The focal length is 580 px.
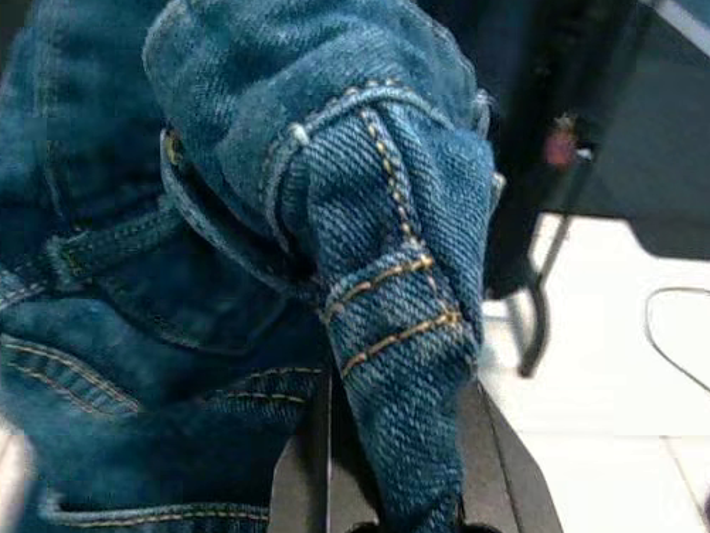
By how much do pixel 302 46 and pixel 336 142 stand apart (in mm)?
24

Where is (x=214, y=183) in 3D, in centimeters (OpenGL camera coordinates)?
(-2.4, 1.4, -9.8)

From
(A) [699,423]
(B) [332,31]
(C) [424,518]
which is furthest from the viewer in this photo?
(A) [699,423]

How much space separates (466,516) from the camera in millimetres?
65

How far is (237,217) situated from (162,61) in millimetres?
31

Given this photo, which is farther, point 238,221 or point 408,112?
point 238,221

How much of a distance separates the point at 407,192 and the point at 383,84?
0.016m

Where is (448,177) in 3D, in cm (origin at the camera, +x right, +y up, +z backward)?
(1.2, 1.1, -7.5)

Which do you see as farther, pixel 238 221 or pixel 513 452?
pixel 238 221

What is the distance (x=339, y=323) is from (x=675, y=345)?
1.257 m

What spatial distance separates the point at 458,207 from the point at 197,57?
0.054 metres

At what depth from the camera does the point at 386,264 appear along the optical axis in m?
0.070

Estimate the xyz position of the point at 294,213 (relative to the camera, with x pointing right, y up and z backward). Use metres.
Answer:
(-0.008, 0.007, -0.079)

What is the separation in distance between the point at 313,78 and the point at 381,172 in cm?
1.9

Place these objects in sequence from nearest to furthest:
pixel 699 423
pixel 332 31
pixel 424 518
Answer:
pixel 424 518 → pixel 332 31 → pixel 699 423

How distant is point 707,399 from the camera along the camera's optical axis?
1064mm

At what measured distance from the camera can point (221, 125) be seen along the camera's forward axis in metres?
0.095

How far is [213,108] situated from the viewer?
96mm

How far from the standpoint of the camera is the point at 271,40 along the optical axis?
0.090m

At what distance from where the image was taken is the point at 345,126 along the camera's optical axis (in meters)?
0.073

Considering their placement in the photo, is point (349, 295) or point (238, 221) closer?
point (349, 295)

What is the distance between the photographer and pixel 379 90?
7.5cm

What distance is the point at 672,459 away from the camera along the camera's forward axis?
3.221 ft
